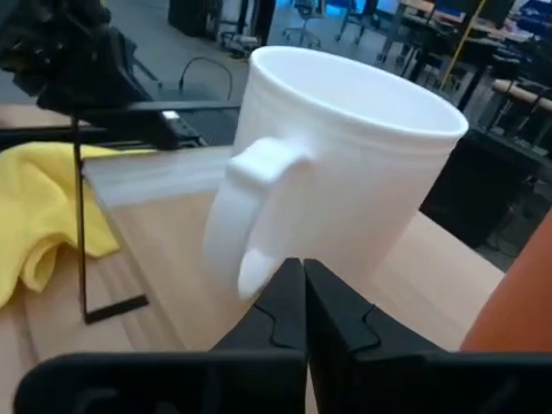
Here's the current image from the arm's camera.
Query: is the point at (534, 38) nearer to camera compared to the white mug at (332, 173)
(Y/N)
Result: N
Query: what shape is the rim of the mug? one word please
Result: round
Query: What distance separates the point at (104, 209) from the white mug at (332, 173), in centimetres? Tell me briefly.
Result: The distance is about 13 cm.
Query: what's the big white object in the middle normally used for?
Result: drinking hot drinks
Query: Need depth of the point at (5, 24) from the camera. Answer in centimetres. Tell me briefly.
Result: It's about 15 cm away.
Query: How far is the point at (177, 29) from where the picture was taken, in centimetres? Tell me briefly.
Result: Its depth is about 399 cm.
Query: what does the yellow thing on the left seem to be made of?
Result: soft fabric
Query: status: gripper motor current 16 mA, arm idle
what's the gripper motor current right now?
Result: the gripper motor current is 16 mA.
